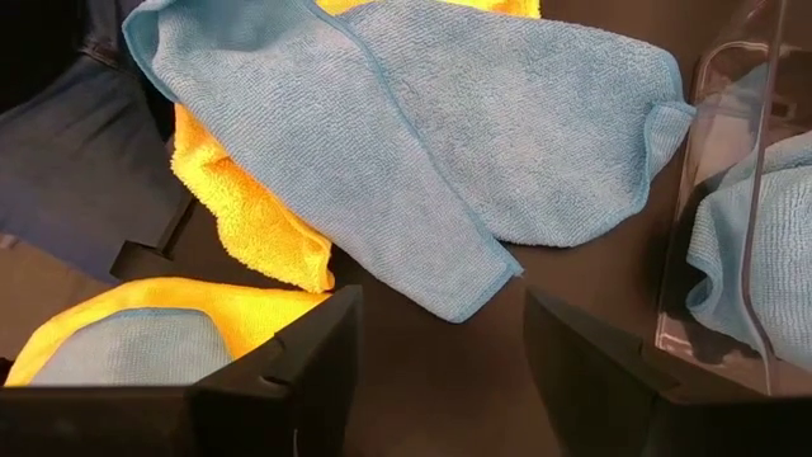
### Is the claw currently positioned right of the turquoise towel @ (530, 119)?
a) Yes
b) No
b

### Please say whether the turquoise towel @ (530, 119) appears left or right of the soft blue towel @ (150, 347) in the photo.
a) right
b) left
a

### With the yellow cloth @ (249, 312) as the fixed target, is the turquoise towel @ (530, 119) moved down or up in the image?
a) down
b) up
a

### Suppose the yellow towel @ (269, 239) doesn't move. Would the gripper need to move left to come in line with it?
a) Yes
b) No
a

### Compared with the yellow cloth @ (249, 312), which side is the turquoise towel @ (530, 119) on in the image, left or right?
a) left
b) right
b

### Should the gripper be moved down or up in the picture so that it moves toward the soft blue towel @ (150, 347)?
a) down
b) up
a

